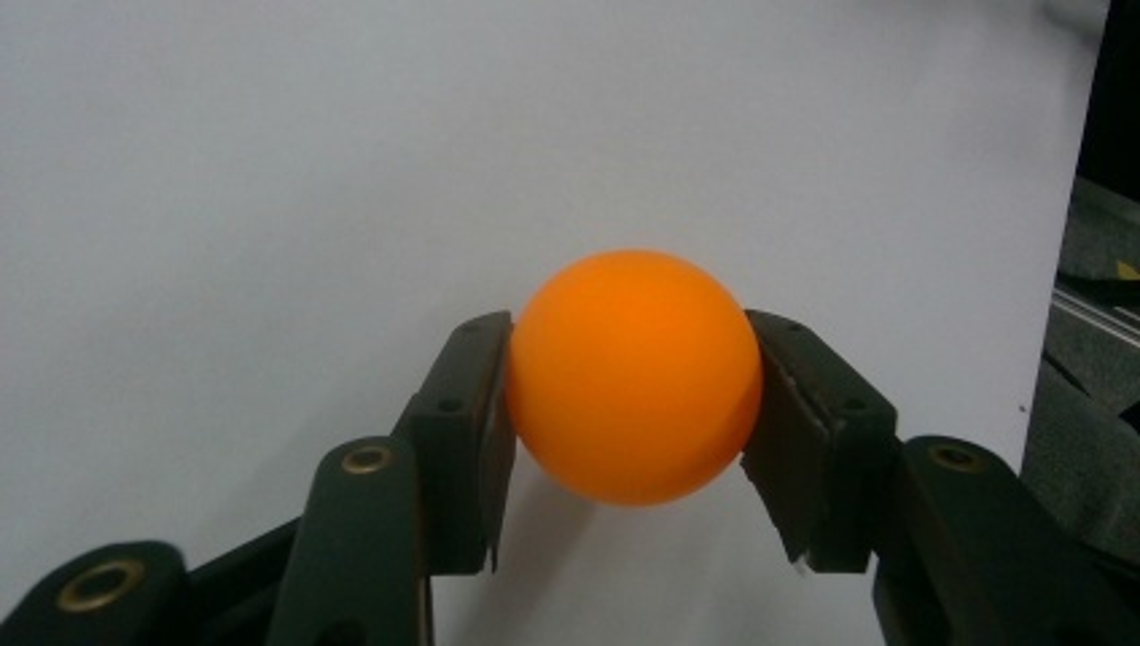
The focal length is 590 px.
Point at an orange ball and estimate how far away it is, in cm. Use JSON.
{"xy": [635, 378], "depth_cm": 6.8}
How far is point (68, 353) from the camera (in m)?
0.130
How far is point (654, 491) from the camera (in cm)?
7.2
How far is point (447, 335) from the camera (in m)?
0.147
